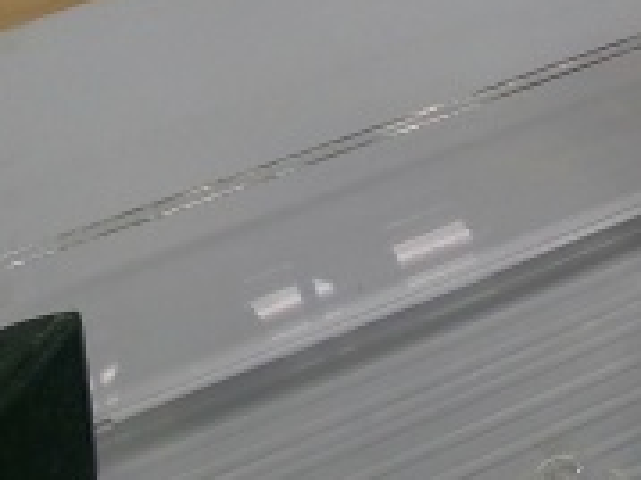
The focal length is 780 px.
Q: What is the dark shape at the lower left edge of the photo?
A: It looks like part of the gripper, probably one of its fingers.
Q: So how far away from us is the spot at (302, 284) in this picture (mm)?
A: Approximately 265 millimeters.
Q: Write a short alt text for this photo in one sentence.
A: A blurry, tilted close-up of a shiny clear or grey plastic-looking strip between a plain grey surface and a ridged one.
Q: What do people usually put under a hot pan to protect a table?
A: A trivet
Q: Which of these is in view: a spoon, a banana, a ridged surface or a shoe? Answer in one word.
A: Surface
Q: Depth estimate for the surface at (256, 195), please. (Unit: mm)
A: Approximately 296 millimeters.
